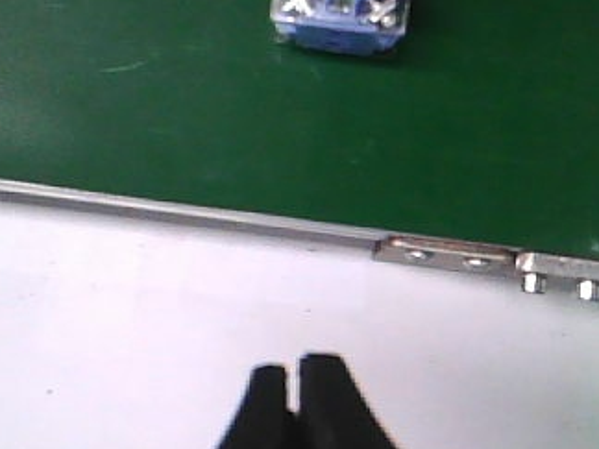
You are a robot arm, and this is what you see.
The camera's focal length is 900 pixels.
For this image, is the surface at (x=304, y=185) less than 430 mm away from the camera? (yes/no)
Yes.
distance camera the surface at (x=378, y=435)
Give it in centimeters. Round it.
9 cm, roughly.
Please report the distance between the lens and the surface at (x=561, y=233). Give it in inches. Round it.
9 in or so.
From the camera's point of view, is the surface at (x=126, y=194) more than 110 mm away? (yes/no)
Yes.
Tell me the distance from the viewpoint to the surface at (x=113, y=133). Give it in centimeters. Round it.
Looks like 23 cm.
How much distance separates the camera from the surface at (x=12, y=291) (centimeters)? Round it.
Approximately 29 cm.
